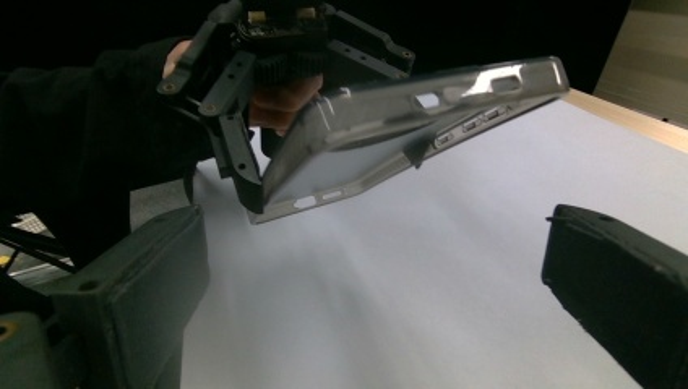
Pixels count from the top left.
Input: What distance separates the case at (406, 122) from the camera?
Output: Approximately 7.4 cm.
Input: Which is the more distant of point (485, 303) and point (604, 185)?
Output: Point (604, 185).
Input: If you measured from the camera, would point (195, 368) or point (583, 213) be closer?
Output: Point (583, 213).
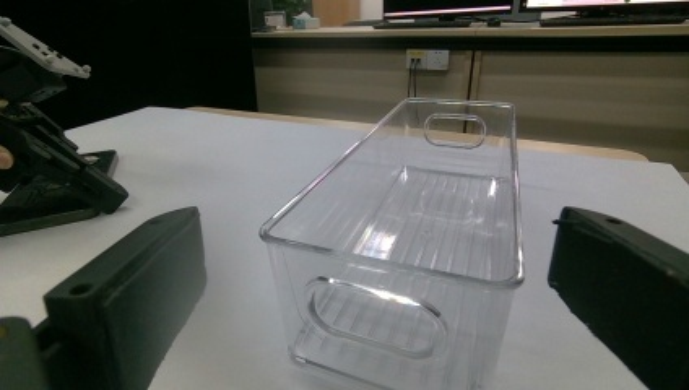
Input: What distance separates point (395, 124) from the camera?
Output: Approximately 31.5 cm.
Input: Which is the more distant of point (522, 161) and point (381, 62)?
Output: Point (381, 62).
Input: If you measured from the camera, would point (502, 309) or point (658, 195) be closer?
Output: Point (502, 309).
